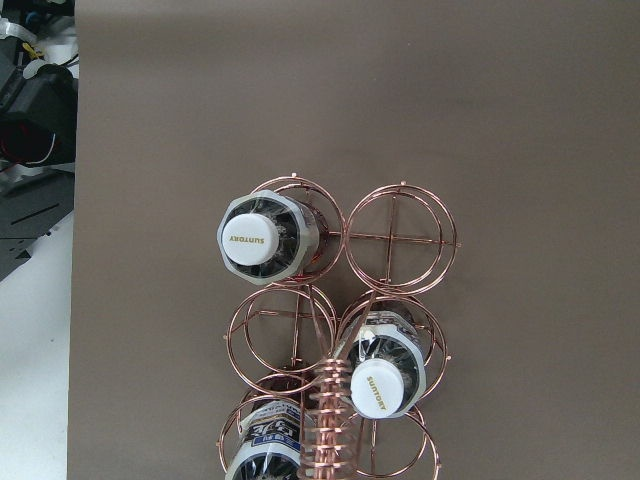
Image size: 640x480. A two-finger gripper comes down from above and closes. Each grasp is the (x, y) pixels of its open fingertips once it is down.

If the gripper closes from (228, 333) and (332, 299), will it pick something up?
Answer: No

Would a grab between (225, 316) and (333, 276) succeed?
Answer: No

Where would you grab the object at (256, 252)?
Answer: [[198, 253], [319, 219]]

